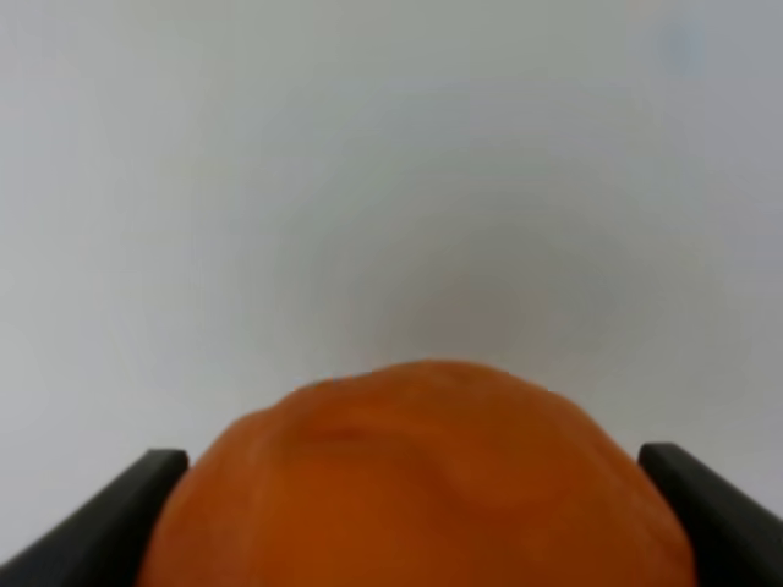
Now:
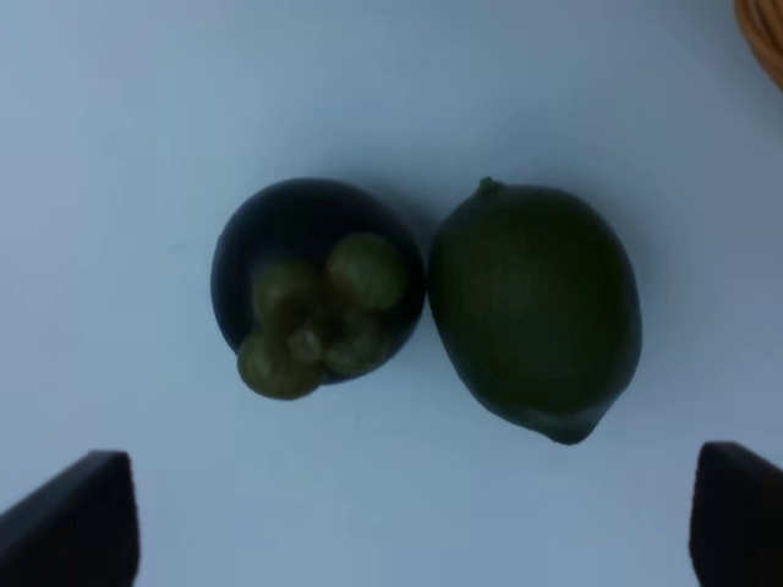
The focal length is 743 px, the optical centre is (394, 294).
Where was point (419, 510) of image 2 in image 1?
[207, 251]
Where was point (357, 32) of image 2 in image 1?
out of view
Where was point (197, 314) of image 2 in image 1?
out of view
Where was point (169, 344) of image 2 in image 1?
out of view
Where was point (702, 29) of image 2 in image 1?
out of view
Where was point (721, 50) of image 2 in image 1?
out of view
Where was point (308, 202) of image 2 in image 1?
out of view
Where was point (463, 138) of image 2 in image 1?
out of view
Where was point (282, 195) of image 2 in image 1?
out of view
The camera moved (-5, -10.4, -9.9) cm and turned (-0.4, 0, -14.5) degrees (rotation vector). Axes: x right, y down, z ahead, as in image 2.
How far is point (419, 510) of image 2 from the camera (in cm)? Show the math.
Same point in image 1: (207, 251)
Lens distortion: small
Corrected for the turn = (207, 251) rotated by (0.4, 0, 14.5) degrees = (224, 200)
Shift in y = 200 - 510 = -310 px
Pixels from centre = 200 - 294 = -94 px
Depth = (focal length · move down - pixels from centre · move ahead) / shift = (743 · (-10.4) - (-94) · (-9.9)) / (-310) = (-7727.2 - 930.6) / (-310) = -8657.8 / (-310) = 27.9 cm
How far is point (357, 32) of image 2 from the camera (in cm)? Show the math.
Same point in image 1: out of view, so can't triangulate
Depth by eye ≈ 24.1 cm
